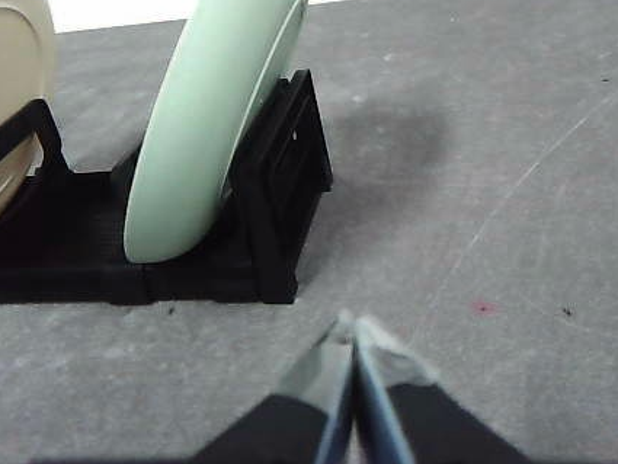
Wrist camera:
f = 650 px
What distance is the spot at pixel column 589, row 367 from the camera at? 26.5 cm, roughly.
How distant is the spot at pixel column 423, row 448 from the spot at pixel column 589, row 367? The distance is about 21.1 cm.
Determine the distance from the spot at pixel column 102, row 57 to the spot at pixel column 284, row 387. 70.1 cm
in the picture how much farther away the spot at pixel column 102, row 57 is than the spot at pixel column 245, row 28 The gap is 48.0 cm.
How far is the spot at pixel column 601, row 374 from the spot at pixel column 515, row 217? Estimated: 11.6 cm.
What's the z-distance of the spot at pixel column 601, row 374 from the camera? The camera is 26.0 cm from the spot at pixel column 601, row 374.
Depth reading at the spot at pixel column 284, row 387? It's roughly 10.1 cm from the lens.
